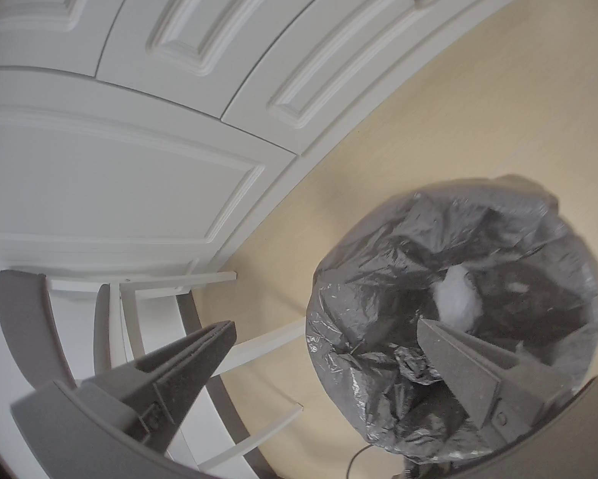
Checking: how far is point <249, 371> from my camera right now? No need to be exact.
68cm
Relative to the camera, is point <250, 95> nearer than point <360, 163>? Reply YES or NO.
YES
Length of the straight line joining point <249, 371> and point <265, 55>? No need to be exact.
90cm
